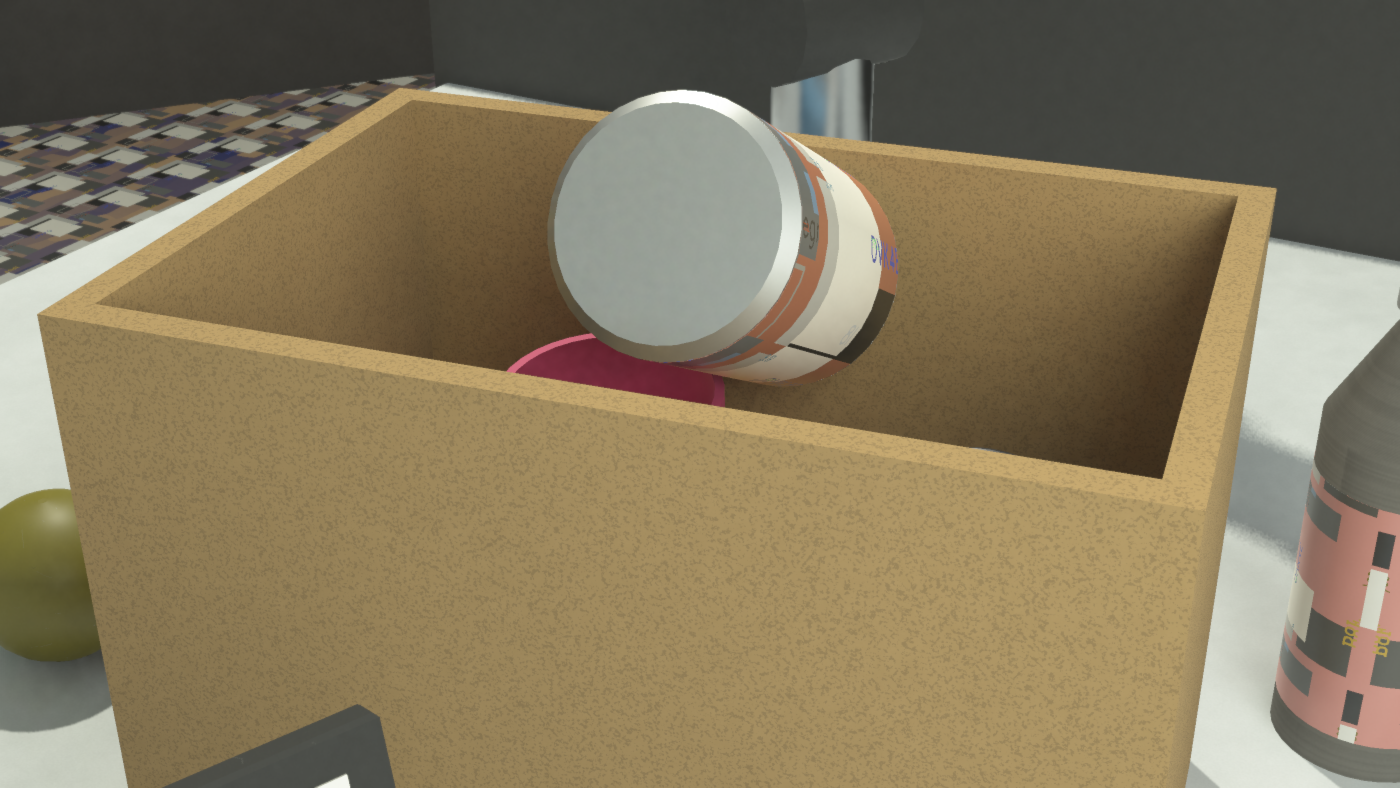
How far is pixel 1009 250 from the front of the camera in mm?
582

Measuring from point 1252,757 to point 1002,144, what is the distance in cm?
57.0

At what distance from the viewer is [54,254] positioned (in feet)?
10.41

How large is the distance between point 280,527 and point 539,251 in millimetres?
190

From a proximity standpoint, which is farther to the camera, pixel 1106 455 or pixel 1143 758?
pixel 1106 455

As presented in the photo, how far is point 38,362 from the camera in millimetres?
946

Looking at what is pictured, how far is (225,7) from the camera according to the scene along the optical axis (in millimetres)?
3836

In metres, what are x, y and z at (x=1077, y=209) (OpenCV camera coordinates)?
(0.118, -0.058, 0.568)

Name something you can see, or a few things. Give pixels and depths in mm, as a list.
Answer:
- can (719,244): 483 mm

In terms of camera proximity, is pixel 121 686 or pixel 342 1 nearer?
pixel 121 686

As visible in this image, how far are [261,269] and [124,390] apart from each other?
8.9 centimetres

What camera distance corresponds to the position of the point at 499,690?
48.1 centimetres

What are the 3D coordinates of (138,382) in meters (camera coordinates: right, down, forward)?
(-0.147, -0.003, 0.477)

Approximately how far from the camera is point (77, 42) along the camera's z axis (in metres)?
3.75

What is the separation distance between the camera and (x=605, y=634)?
46.0 centimetres

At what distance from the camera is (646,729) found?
1.541 ft

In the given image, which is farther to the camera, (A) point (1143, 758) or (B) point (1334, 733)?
(B) point (1334, 733)

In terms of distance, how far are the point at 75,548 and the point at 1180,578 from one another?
44.2 cm
